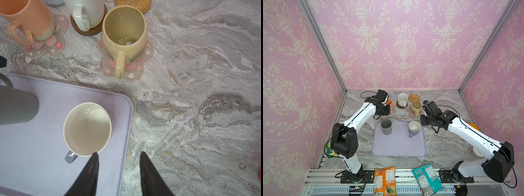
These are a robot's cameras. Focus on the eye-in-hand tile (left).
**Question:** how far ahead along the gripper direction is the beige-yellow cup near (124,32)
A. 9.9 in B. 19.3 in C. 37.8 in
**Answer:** A. 9.9 in

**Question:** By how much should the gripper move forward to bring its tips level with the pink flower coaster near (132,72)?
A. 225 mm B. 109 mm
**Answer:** A. 225 mm

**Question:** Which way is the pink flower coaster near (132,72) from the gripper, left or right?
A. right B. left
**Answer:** A. right

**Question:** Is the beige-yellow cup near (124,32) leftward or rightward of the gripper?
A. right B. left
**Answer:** A. right

